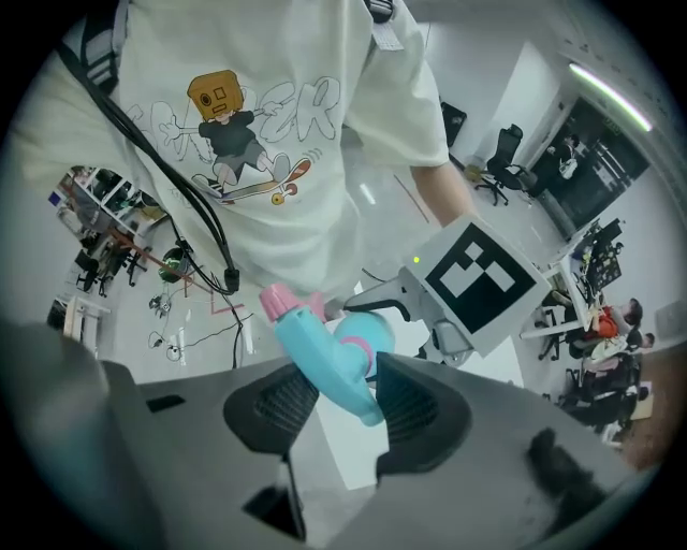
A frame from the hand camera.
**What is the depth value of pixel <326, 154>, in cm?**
17.5 cm.

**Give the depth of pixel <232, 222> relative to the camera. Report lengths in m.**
0.169 m.

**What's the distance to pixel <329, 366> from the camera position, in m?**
0.076 m.

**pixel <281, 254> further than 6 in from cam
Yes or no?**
Yes.

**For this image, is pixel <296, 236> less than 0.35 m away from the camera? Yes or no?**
Yes.

